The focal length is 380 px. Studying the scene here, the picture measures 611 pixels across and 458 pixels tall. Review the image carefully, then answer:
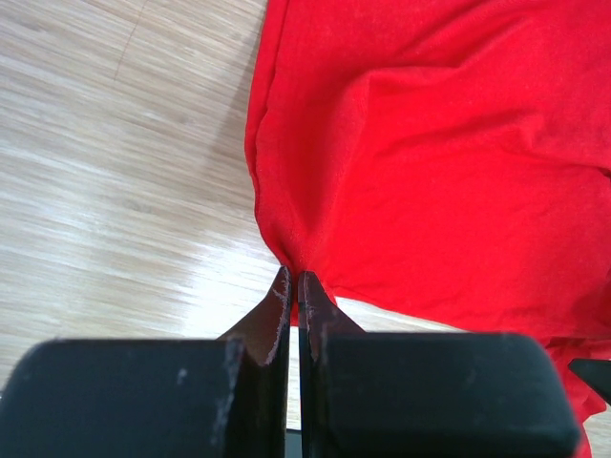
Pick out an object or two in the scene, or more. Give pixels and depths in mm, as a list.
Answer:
- red cloth (430,172): 319 mm

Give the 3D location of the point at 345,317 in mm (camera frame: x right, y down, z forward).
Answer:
(10, 22, 94)

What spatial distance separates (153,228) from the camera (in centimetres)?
27.1

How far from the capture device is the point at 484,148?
1.065 feet

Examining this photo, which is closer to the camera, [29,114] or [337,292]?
[29,114]

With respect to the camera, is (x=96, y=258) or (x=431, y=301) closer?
(x=96, y=258)

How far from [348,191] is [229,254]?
0.106m

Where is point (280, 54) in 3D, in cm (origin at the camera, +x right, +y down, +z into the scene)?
(-1.9, -12.7, 26.9)

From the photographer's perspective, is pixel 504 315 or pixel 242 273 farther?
pixel 504 315

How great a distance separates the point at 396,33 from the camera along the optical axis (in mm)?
288

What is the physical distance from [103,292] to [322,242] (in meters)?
0.164

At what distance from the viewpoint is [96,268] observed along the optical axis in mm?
265

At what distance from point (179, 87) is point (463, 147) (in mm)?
231

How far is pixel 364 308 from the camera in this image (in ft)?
1.084

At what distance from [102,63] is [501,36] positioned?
306mm

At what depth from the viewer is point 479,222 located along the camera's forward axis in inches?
13.48

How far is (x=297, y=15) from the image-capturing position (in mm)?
267

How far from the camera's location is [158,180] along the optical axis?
0.266 metres
